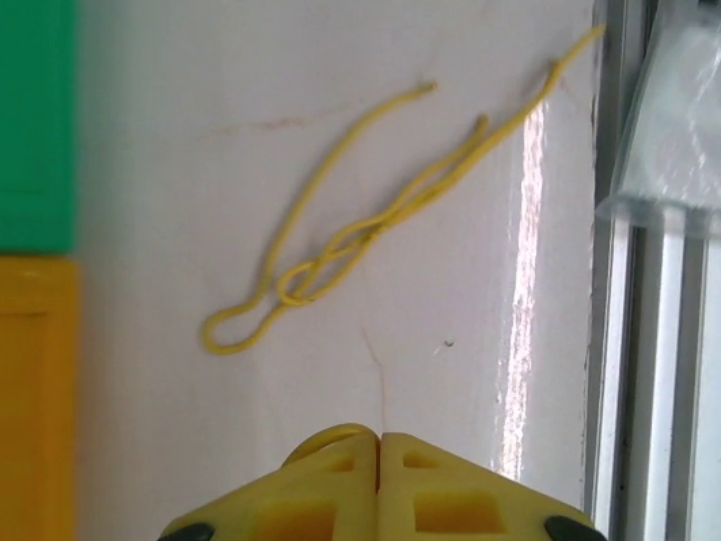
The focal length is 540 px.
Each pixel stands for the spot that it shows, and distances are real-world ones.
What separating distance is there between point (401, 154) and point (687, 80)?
11.0 centimetres

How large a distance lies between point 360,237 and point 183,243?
6.2cm

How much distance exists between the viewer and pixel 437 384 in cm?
19.3

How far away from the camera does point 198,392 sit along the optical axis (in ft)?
0.615

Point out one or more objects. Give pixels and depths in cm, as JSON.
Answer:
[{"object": "rail", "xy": [668, 390], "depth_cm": 20.1}]

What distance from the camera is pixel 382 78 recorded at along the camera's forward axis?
0.633 feet

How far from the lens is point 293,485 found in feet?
0.240

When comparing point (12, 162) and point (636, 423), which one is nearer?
point (12, 162)

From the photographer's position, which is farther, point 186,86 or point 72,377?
point 186,86

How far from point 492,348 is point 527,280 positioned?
0.093ft

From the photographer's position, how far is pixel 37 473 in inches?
5.85

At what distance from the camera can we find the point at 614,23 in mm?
201

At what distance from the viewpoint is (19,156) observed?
0.145 meters

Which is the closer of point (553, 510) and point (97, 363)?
point (553, 510)

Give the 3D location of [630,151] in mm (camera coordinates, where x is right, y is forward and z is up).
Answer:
(102, 198, 45)

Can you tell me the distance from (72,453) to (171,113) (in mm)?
114

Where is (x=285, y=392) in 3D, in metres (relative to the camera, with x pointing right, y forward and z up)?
(-0.026, 0.189, -0.043)

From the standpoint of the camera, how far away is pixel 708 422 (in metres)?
0.203
